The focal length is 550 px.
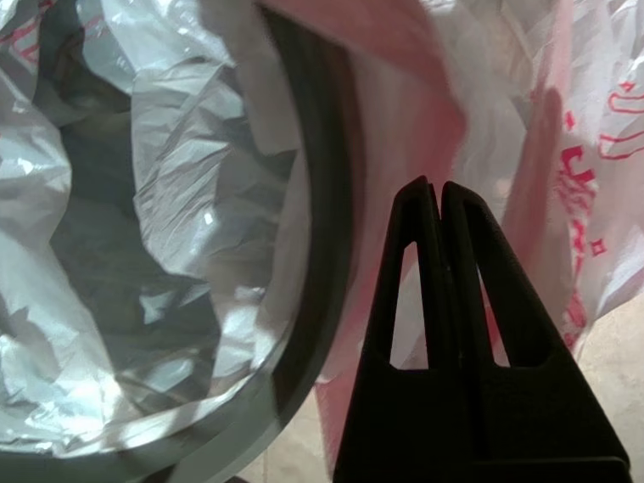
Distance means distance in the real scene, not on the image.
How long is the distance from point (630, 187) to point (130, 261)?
0.205 m

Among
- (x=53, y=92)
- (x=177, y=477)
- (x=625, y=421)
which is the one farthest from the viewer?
(x=625, y=421)

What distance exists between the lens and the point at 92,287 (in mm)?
213

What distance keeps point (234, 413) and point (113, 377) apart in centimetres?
4.9

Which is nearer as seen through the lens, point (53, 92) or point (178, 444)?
point (178, 444)

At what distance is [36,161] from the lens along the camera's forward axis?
0.708 ft

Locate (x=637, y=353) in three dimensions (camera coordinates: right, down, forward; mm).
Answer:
(315, 113, 515)

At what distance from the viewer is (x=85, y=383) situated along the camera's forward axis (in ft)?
0.665

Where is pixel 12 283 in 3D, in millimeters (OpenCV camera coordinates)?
(-105, 14, 204)

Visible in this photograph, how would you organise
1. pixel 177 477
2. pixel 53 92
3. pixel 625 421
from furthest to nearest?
1. pixel 625 421
2. pixel 53 92
3. pixel 177 477

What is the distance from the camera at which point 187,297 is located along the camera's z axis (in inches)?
8.05

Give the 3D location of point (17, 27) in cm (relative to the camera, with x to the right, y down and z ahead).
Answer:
(-12.1, -8.6, 23.5)

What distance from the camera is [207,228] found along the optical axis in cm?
20.0

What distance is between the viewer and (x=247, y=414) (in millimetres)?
180

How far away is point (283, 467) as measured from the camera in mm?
609

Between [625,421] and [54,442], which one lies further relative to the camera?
[625,421]

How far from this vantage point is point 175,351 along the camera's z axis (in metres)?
0.200

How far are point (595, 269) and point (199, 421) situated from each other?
154 millimetres

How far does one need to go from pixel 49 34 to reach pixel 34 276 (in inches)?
4.15

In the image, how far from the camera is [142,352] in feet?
0.665

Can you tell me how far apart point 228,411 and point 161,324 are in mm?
42

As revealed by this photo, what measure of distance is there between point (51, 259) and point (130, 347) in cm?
4.2
